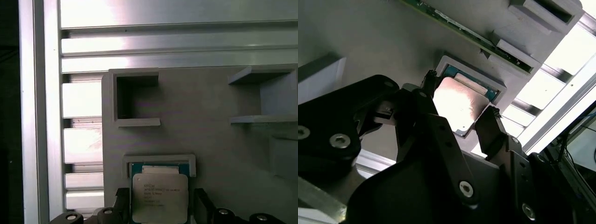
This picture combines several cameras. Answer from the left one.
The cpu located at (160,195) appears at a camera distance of fifteen centimetres.
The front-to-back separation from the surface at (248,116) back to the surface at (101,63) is four centimetres.
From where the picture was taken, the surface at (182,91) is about seventeen centimetres away.
